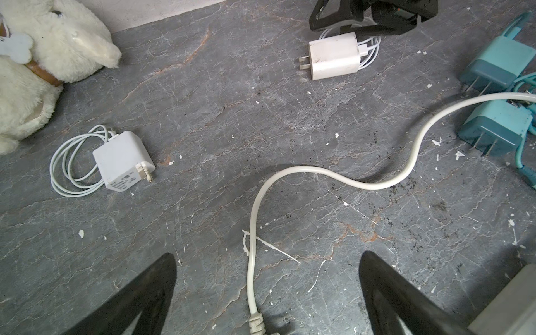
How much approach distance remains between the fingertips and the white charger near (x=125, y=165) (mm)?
Still 133 mm.

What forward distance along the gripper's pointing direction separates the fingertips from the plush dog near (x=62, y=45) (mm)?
Roughly 230 mm ahead of the tips.

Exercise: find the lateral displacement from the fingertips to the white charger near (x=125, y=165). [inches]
Looks like 6.5 in left.

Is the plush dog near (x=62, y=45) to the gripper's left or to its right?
Going by the photo, left.

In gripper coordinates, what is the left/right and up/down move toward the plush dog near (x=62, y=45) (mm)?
Go 273 mm left and 100 mm up.

